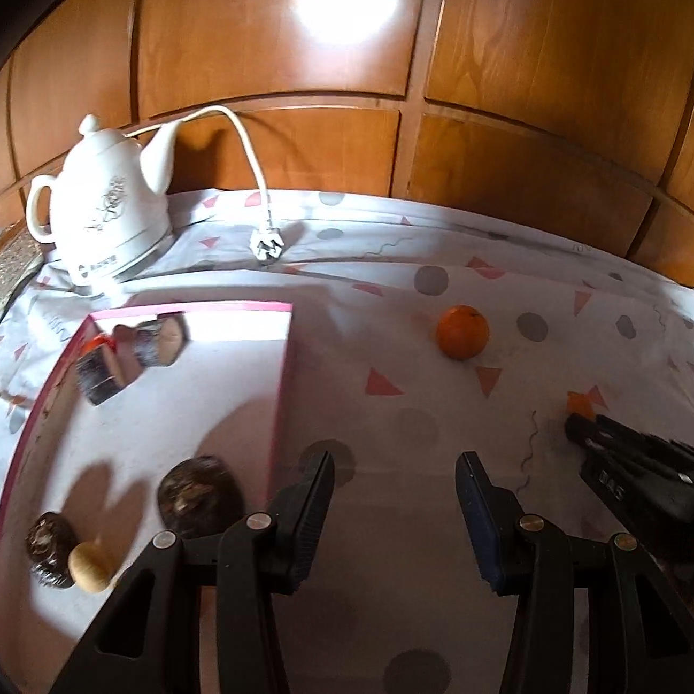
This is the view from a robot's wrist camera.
Which way in the image would the orange located at <462, 332> need to slide to cover the dark round fruit located at <199, 494>, right or left? Left.
For someone behind the camera facing the same way, is the dark round fruit located at <199, 494> on their right-hand side? No.
Would the dark round fruit located at <199, 494> need a longer hook than the orange located at <462, 332> to pull it in to the camera? No.
Where, right or left, would the orange located at <462, 332> be in a top-bottom flipped copy of the picture? Right.
